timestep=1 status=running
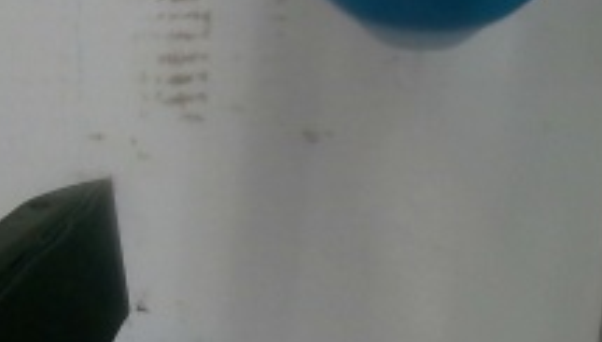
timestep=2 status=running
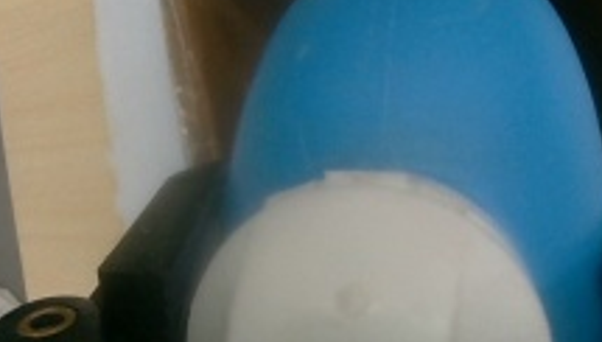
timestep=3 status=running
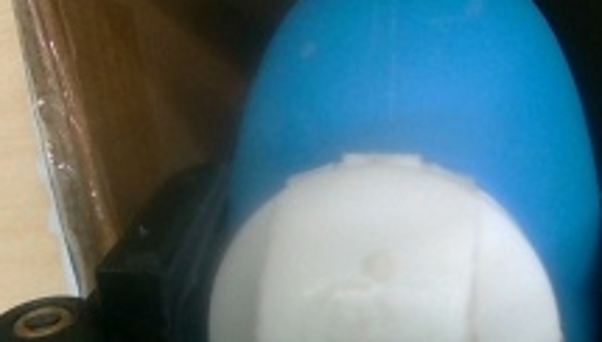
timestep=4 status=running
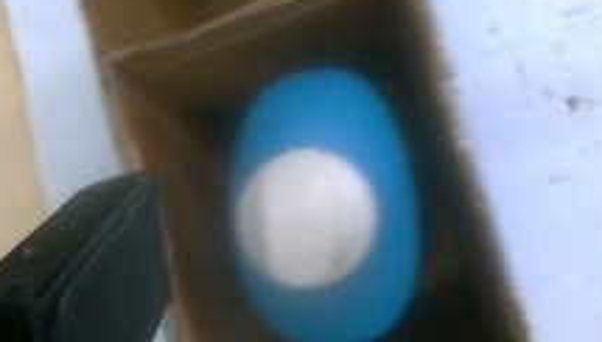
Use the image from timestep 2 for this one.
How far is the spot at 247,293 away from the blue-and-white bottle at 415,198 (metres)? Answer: approximately 0.022m
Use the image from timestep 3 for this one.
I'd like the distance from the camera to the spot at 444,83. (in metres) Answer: approximately 0.075m
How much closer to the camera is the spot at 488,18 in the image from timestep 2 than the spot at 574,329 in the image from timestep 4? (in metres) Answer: 0.222m
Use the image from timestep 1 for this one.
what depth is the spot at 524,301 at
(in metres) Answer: approximately 0.316m
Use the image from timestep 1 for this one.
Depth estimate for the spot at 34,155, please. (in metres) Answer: approximately 0.367m
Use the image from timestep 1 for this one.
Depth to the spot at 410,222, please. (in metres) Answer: approximately 0.325m
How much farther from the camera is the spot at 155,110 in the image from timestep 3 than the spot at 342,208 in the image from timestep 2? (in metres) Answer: 0.047m
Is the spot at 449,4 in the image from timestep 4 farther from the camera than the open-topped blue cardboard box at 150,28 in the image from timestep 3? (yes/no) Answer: yes
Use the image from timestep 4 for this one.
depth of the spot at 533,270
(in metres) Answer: approximately 0.311m
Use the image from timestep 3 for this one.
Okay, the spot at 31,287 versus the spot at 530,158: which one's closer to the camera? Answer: the spot at 530,158
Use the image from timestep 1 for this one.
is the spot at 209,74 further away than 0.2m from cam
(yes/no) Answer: yes
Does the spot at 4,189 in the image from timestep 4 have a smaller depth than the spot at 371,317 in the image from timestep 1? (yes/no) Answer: no
